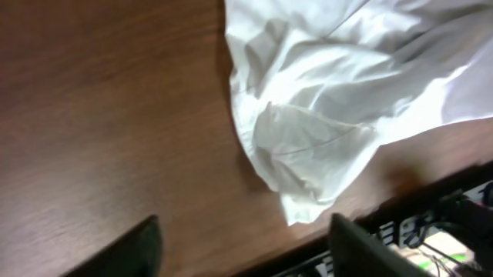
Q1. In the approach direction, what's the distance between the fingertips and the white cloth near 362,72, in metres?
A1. 0.191 m

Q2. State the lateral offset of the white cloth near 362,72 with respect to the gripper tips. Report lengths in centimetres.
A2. right 11.9 cm

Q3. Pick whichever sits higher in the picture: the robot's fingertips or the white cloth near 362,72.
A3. the white cloth near 362,72

